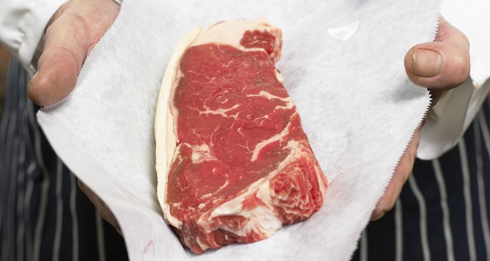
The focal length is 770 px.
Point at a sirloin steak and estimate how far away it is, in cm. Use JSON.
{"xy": [231, 139], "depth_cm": 49.6}
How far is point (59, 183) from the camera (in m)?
0.611
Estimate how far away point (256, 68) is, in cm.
54.8
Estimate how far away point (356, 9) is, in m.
0.592
